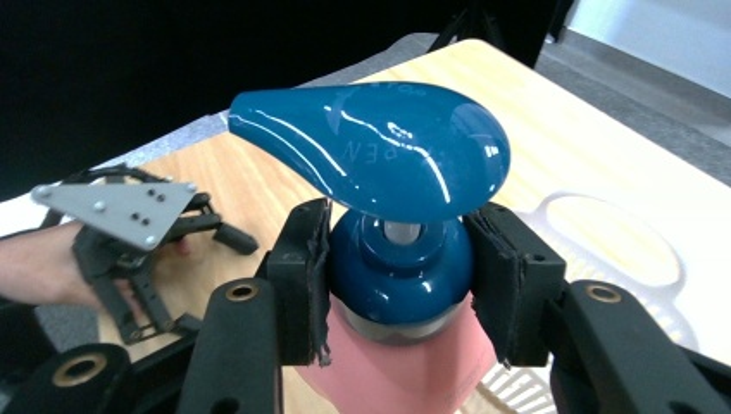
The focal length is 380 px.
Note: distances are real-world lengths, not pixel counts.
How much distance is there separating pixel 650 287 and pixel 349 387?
339 mm

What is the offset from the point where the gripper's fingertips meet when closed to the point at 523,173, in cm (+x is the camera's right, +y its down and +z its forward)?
(16.7, -4.3, 30.2)

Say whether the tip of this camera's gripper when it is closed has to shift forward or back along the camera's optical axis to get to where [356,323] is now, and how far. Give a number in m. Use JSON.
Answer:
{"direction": "back", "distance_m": 0.025}

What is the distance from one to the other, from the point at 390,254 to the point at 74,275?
1.049ft

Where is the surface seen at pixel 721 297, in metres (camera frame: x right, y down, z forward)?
(0.299, 0.076, 0.313)

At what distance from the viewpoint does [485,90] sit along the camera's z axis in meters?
0.512

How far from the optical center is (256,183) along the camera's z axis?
432 millimetres

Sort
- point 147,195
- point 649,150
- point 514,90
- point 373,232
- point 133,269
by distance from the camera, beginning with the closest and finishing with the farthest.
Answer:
point 373,232, point 147,195, point 133,269, point 649,150, point 514,90

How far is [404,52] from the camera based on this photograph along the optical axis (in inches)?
66.16

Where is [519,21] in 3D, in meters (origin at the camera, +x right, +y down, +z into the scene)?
(0.558, -0.666, 1.340)

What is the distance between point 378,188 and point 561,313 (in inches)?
1.67

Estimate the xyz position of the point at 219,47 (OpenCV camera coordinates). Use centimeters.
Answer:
(-45.9, -50.4, 118.1)

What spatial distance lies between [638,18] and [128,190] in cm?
183.0

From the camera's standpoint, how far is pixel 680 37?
1.335 m

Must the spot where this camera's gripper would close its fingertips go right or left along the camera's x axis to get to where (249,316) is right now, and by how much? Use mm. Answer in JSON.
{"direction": "left", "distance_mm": 28}

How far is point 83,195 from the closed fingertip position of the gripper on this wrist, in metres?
0.216

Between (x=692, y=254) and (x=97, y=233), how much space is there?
1.617ft

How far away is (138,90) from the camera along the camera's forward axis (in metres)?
1.117

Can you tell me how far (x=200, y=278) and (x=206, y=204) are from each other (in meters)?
0.073

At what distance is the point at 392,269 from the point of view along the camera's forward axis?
75mm

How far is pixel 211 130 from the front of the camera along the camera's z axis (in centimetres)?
150.4

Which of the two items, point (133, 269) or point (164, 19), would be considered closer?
point (133, 269)

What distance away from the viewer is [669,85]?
1.392 m

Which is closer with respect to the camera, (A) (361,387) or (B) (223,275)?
(A) (361,387)

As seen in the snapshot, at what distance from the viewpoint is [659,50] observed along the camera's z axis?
1.402 m

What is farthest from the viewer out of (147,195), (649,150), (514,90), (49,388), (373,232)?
(514,90)

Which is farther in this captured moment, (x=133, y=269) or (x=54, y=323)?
(x=54, y=323)
